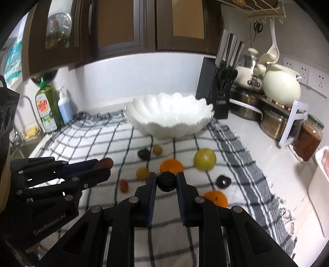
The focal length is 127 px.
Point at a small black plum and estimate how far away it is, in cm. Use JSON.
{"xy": [166, 181], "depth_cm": 11.6}
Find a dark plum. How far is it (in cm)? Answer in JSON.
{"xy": [223, 181], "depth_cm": 20.6}
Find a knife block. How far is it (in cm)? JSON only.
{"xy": [213, 90], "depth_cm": 39.4}
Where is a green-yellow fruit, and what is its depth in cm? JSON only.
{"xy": [205, 159], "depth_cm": 23.5}
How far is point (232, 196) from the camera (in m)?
0.195
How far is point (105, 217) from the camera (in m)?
0.063
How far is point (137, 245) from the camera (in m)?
0.134
